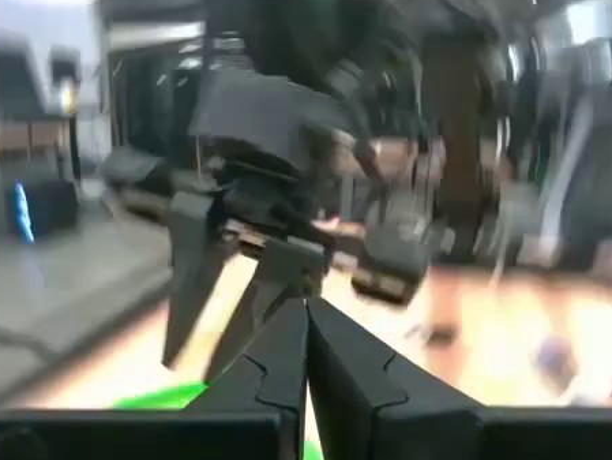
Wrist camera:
Question: the spot at pixel column 295, row 101 vs the spot at pixel column 59, row 392, which is further away
Answer: the spot at pixel column 59, row 392

Question: The spot at pixel column 82, row 246 is how far from the spot at pixel column 517, row 279?
Answer: 327.1cm

Question: How far does the camera sit from the spot at pixel column 517, row 279?
Answer: 71.8cm

